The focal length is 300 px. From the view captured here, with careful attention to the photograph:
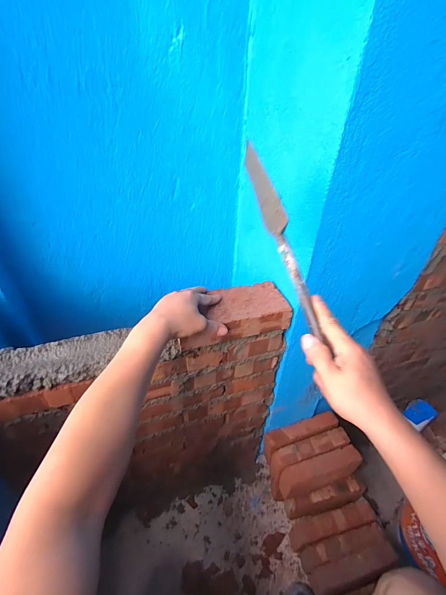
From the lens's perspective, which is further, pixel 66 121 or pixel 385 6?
pixel 66 121

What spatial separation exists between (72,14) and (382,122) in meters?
0.501

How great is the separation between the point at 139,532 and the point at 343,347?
2.723 ft

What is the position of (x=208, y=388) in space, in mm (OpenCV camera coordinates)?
(-29, 196, 633)

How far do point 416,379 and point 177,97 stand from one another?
1.072 metres

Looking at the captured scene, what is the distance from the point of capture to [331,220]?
45.9 centimetres

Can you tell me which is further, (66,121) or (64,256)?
(64,256)

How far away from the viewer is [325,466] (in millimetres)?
770

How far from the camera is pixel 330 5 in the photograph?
371 millimetres

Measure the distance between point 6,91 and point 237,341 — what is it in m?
0.579

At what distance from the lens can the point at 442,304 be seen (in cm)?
74.0

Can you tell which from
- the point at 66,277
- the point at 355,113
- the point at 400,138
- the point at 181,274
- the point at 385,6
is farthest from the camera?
the point at 181,274

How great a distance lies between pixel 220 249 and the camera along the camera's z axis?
0.827 meters

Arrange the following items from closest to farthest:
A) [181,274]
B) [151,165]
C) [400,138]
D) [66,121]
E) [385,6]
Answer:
[385,6]
[400,138]
[66,121]
[151,165]
[181,274]

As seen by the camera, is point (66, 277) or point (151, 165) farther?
point (66, 277)

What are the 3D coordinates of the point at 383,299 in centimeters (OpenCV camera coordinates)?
(34.9, 0.6, 63.9)

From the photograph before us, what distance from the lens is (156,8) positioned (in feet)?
1.714

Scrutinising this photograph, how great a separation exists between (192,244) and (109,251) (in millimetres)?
202

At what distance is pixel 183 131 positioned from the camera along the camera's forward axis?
63.9 cm

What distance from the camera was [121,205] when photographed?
2.263 ft

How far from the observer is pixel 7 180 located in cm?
60.7

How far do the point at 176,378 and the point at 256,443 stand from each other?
1.538ft

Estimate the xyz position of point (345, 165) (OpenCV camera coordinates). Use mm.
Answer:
(168, -179, 412)
